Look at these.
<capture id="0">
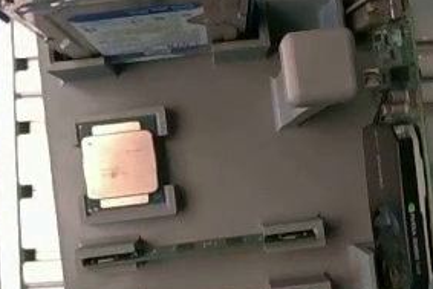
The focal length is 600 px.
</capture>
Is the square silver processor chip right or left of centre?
left
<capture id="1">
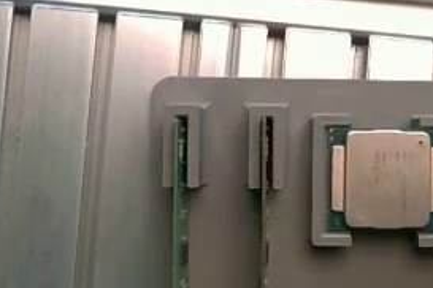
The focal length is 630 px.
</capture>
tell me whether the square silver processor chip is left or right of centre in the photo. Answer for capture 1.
right
